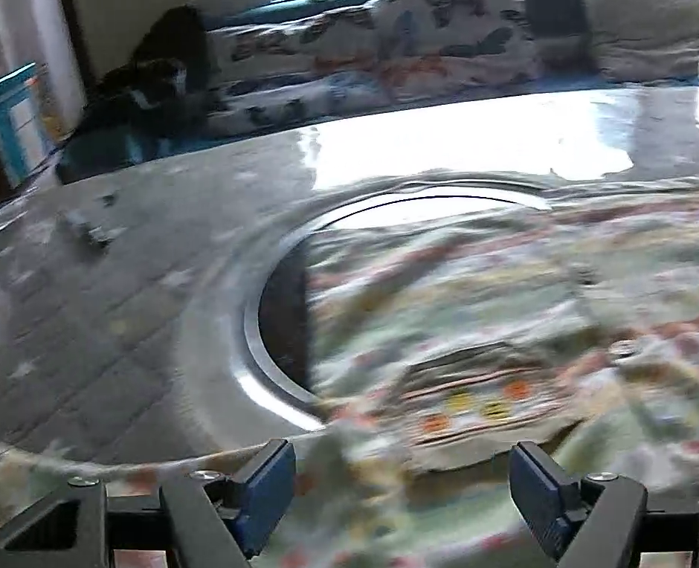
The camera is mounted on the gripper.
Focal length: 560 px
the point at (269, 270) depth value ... 354 mm
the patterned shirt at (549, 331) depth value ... 254 mm
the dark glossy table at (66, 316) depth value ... 356 mm
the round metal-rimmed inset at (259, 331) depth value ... 304 mm
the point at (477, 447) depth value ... 209 mm
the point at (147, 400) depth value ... 272 mm
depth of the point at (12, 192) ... 2453 mm
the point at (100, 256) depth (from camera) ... 421 mm
